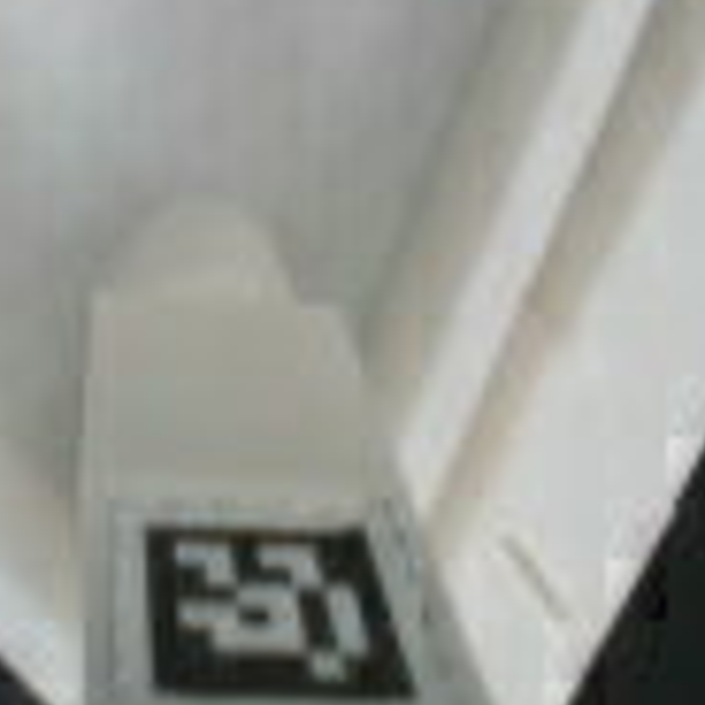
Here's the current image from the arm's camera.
Can you tell if the spot at x=670, y=348 is more than 70 millimetres away from the camera?
=> Yes.
is the spot at x=463, y=195 nearer to camera compared to the spot at x=249, y=609
=> No.
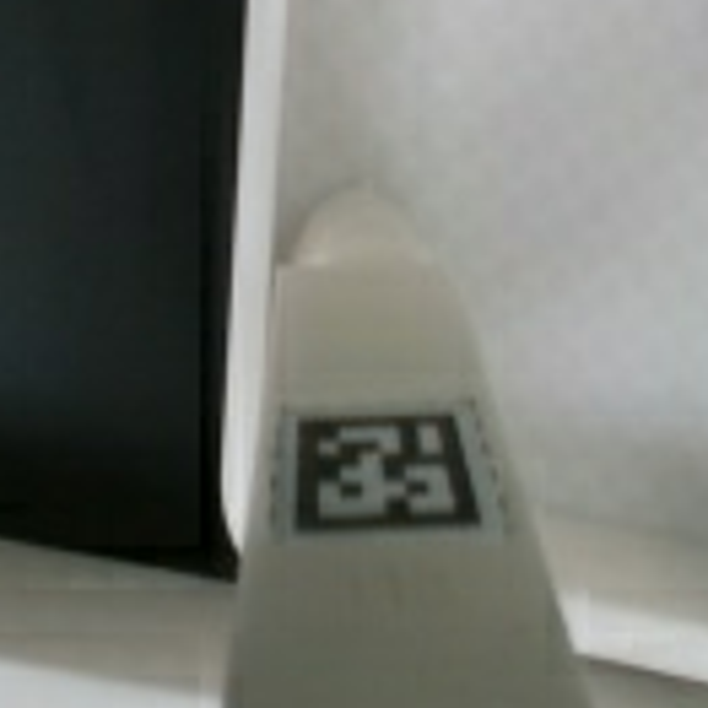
Can you tell if the spot at x=83, y=548 is more than 100 millimetres away from the camera?
=> Yes.
